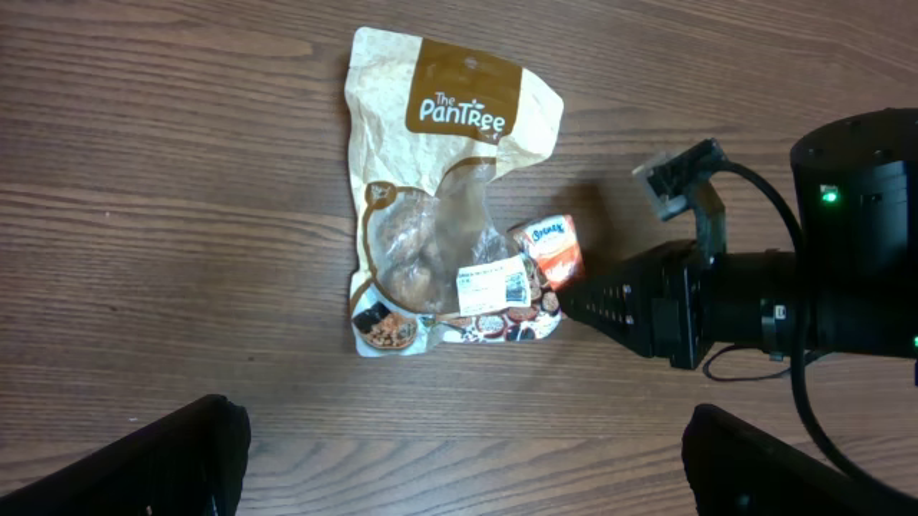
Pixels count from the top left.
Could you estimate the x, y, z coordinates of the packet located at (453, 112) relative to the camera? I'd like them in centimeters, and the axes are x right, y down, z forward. (-0.4, -9.1, 28.9)
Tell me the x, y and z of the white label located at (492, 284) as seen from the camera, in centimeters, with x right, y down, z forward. (2.1, 1.7, 30.6)
